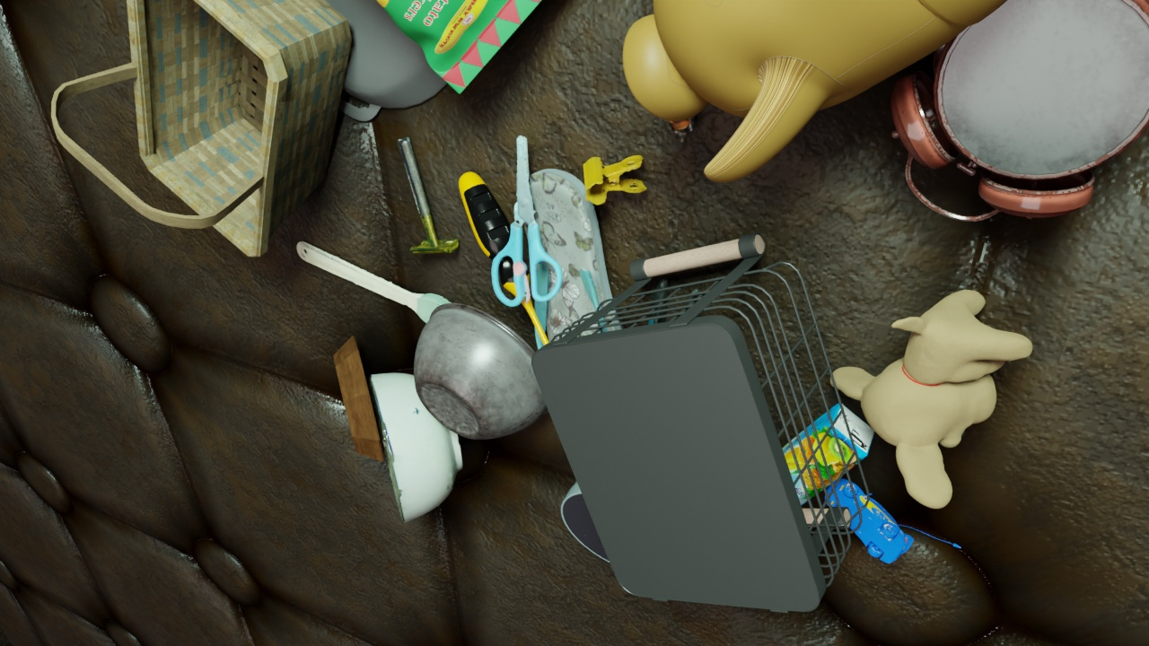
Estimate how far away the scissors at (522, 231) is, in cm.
65.3
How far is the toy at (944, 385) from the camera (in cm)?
54.9
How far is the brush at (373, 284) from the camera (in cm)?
82.6
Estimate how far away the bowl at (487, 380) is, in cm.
76.5
